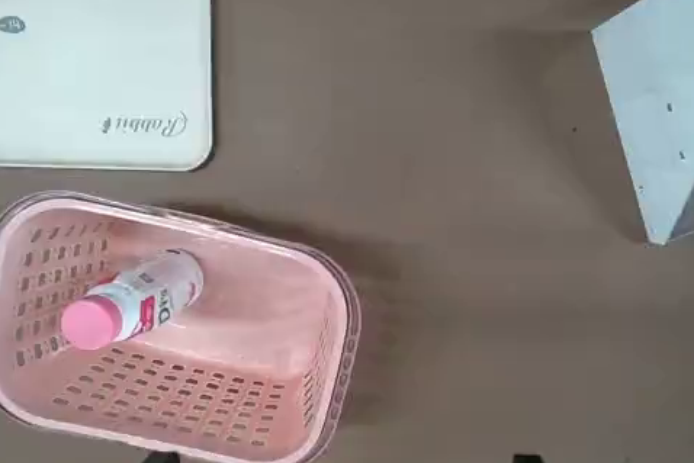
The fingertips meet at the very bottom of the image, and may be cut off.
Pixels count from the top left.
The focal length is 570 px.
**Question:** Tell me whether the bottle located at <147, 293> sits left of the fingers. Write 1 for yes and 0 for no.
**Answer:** 1

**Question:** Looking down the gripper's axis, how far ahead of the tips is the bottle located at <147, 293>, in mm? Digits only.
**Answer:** 307

